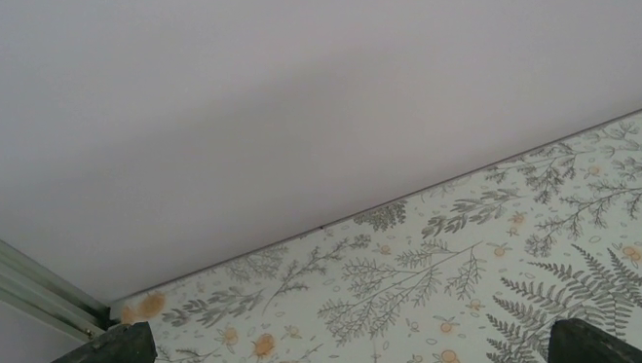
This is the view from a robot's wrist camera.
[request] which one is more distant the spot at x=631, y=163 or the spot at x=567, y=357
[reply] The spot at x=631, y=163
[request] How much more remote from the camera is the spot at x=0, y=231 than the spot at x=7, y=10?
[reply] 11.3 centimeters
[request] Find the distance between the spot at x=312, y=26 and the camera.
[reply] 31.5 centimeters
[request] For the log: distance between the spot at x=7, y=10 and the spot at x=312, y=26?
[reply] 19.2 centimeters
[request] In this image, is the spot at x=636, y=76 over 30 centimeters away from the camera?
[reply] Yes
[request] Give the depth of the spot at x=94, y=128 relative to the camera.
[reply] 33.6 centimeters
[request] What's the as-the-crow-flies distance from the spot at x=631, y=163 to the spot at x=567, y=357?
[reply] 41.2 centimeters
